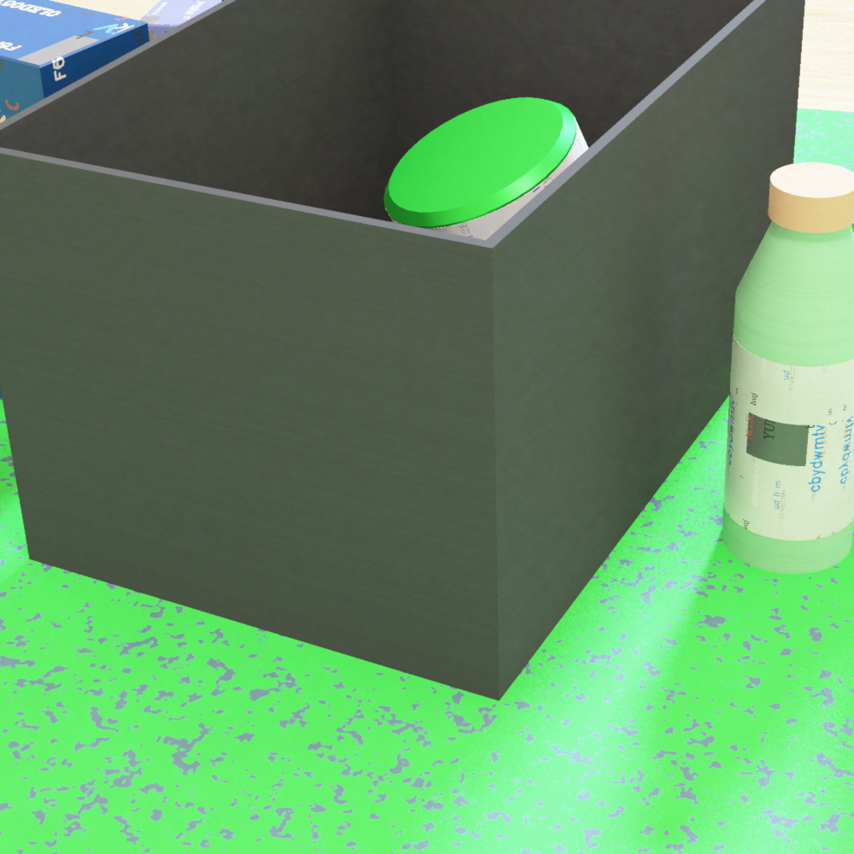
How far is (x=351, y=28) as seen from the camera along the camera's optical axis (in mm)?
852

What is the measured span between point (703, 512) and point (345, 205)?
24.7 centimetres

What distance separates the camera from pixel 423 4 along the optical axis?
0.873 m

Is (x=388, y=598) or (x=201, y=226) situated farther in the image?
(x=388, y=598)

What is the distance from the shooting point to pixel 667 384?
735 mm

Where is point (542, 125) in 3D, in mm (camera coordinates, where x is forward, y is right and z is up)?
(761, 47, 121)

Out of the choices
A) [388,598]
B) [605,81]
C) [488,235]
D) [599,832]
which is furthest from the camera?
[605,81]

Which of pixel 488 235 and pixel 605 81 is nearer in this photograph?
pixel 488 235

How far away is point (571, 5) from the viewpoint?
0.838m

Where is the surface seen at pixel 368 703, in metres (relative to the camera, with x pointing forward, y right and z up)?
(0.645, -0.020, -0.094)

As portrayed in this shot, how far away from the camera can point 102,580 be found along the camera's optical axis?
0.711 m

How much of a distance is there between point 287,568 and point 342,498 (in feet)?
0.143

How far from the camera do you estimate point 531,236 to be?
1.907ft

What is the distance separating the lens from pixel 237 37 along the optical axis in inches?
30.32

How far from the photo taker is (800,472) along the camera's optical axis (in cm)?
67.9

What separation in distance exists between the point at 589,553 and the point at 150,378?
173mm

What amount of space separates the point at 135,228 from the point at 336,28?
0.254 metres

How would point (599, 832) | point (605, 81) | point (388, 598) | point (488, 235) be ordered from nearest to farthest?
point (599, 832) < point (388, 598) < point (488, 235) < point (605, 81)

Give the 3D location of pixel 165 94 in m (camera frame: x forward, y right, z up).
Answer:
(0.733, -0.101, 0.129)

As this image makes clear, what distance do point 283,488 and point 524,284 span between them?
4.65 inches

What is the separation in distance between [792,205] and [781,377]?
0.202 feet

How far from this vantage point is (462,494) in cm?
60.7

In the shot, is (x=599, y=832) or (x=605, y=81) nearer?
(x=599, y=832)
